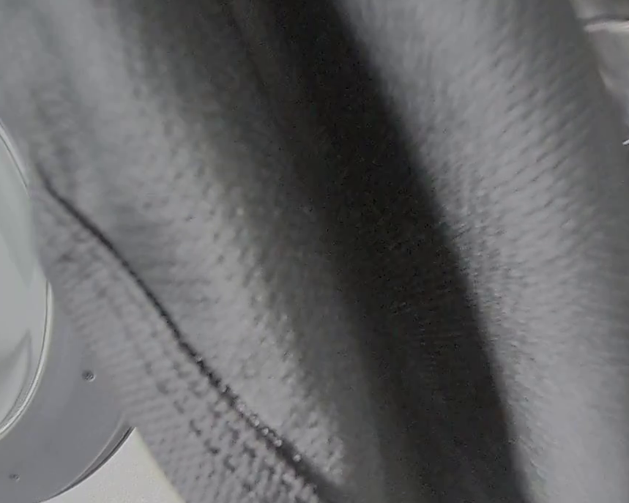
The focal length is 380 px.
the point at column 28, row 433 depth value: 25 cm
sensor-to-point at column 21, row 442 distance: 25 cm
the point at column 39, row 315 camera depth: 24 cm
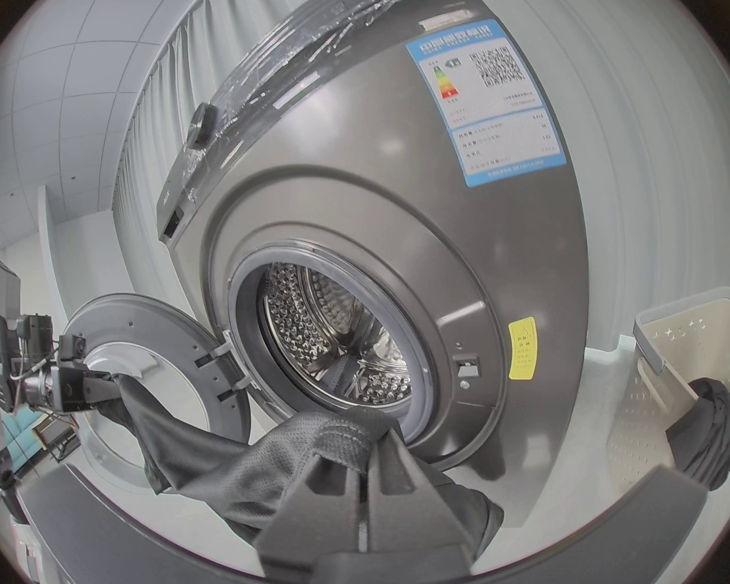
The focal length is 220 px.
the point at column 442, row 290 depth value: 16 cm
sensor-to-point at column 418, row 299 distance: 18 cm
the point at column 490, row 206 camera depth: 12 cm
